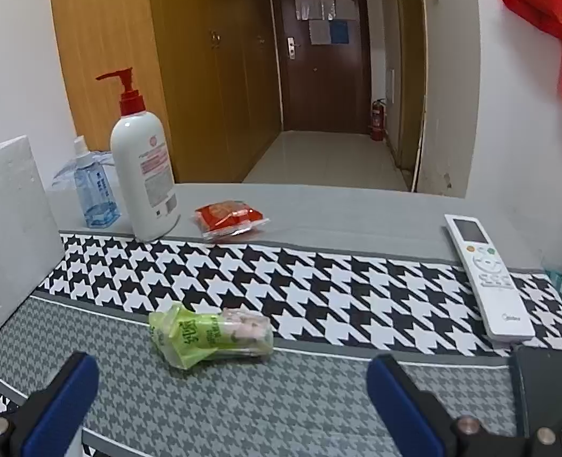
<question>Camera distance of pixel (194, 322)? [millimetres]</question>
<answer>197 mm</answer>
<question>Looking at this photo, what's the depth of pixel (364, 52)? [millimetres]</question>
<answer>3175 mm</answer>
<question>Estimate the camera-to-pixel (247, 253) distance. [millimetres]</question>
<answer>333 mm</answer>
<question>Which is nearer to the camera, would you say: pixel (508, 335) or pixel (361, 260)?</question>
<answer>pixel (508, 335)</answer>
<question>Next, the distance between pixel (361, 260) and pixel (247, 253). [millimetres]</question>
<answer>116 mm</answer>
